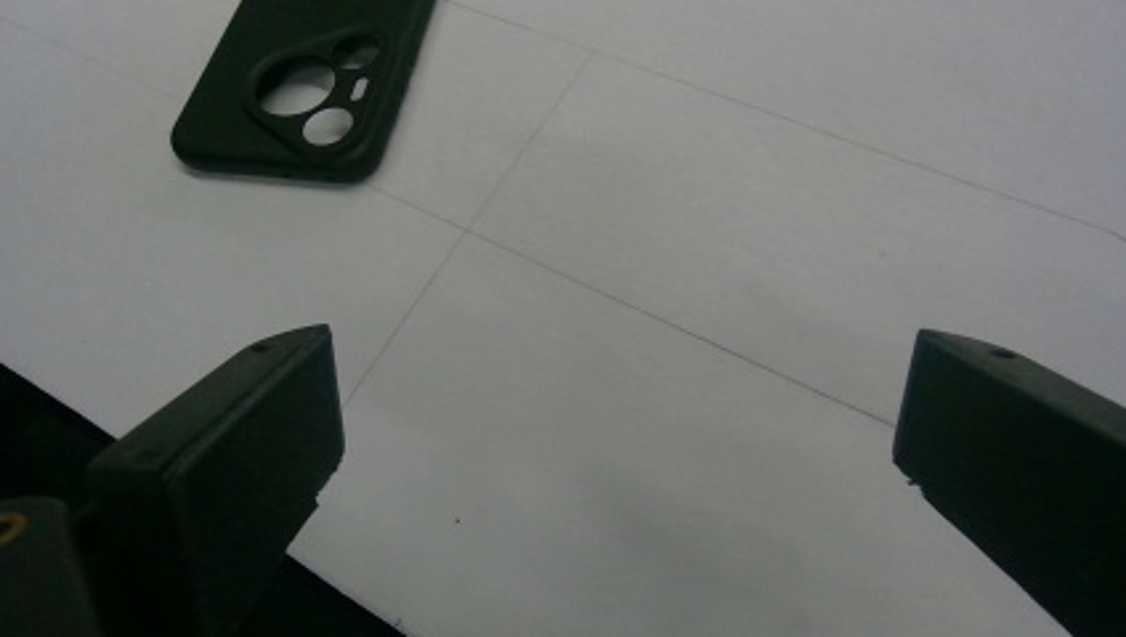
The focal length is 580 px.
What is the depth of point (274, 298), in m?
0.190
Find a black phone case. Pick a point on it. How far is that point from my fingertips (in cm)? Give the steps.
Where the fingertips would meet: at (607, 351), depth ≈ 11.2 cm
Black phone case: at (240, 139), depth ≈ 20.4 cm
Forward = object depth − fingertip depth = 20.4 − 11.2 = 9.2 cm
Right of the fingertips ≈ -12.3 cm
Down from the fingertips ≈ -7.0 cm
Total distance = √(forward² + right² + down²) = √(9.2² + (-12.3)² + (-7.0)²) = 16.9 cm
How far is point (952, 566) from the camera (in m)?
0.149
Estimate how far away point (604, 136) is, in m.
0.209
